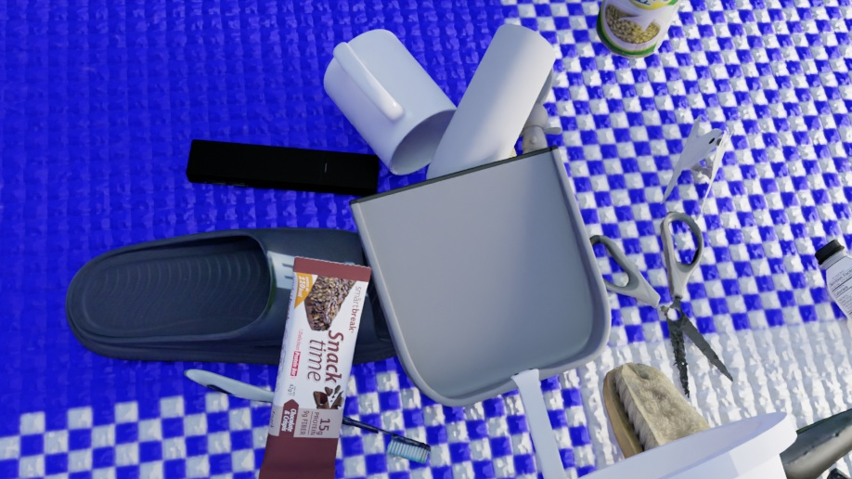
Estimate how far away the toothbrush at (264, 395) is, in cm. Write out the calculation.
Opposite edges: (185, 373), (430, 457)
Actual size across the line of sight ≈ 19.0 cm
Apparent size = √((430 - 185)² + (457 - 373)²) = 259 px
Focal length ≈ 850 px
Distance from the camera = focal length × actual size / apparent size = 850 × 19.0 / 259 = 62.4 cm
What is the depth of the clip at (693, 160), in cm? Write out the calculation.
Opposite edges: (728, 131), (693, 215)
Actual size across the line of sight ≈ 7.9 cm
Apparent size = √((728 - 693)² + (215 - 131)²) = 91 px
Distance from the camera = focal length × actual size / apparent size = 850 × 7.9 / 91 = 73.8 cm
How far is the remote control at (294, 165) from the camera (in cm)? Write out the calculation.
Opposite edges: (187, 160), (378, 176)
Actual size across the line of sight ≈ 15.5 cm
Apparent size = √((378 - 187)² + (176 - 160)²) = 192 px
Distance from the camera = focal length × actual size / apparent size = 850 × 15.5 / 192 = 68.6 cm
